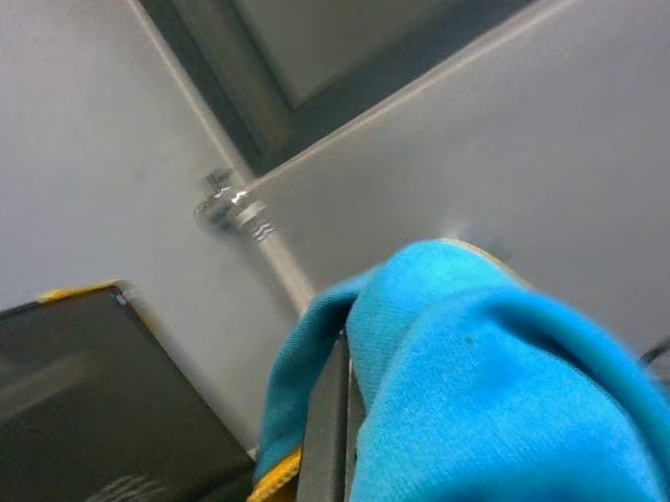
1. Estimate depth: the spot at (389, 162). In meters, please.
0.567 meters
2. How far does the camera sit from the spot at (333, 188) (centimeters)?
61.9 centimeters
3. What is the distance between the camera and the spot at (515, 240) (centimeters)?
53.4 centimeters
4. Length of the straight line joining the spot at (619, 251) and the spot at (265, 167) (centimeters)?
50.7 centimeters
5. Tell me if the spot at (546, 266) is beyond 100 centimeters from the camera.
no
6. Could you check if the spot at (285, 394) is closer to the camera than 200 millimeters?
yes
